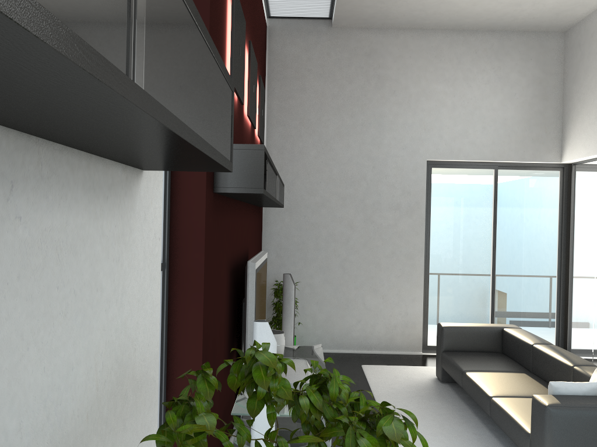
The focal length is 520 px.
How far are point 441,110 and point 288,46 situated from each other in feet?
7.52

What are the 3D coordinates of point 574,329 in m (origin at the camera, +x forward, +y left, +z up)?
(6.99, -3.73, -1.43)

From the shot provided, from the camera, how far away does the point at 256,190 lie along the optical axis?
10.4 ft

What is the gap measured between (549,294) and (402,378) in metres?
2.76

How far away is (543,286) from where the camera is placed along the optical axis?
727 centimetres

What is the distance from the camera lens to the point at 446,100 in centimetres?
714

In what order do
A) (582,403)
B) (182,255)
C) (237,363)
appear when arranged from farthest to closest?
(582,403), (182,255), (237,363)

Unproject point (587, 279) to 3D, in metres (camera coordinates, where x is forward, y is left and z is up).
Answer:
(6.71, -3.75, -0.72)

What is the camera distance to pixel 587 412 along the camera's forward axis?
3333 mm

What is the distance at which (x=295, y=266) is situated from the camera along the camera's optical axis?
7163 mm

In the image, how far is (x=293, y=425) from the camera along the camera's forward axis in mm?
4226

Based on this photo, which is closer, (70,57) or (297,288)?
(70,57)

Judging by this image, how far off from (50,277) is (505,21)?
7.10 meters

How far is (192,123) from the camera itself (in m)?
1.12

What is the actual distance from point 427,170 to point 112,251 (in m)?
6.26

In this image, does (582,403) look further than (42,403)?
Yes

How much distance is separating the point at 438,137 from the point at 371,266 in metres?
2.02

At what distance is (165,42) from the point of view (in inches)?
35.1

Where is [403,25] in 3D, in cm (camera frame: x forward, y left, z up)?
(701, -142, 269)

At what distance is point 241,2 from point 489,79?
419 cm

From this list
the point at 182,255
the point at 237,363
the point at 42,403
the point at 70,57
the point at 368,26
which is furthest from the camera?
the point at 368,26

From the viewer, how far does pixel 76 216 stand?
4.10 feet

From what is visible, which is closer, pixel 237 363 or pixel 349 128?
pixel 237 363
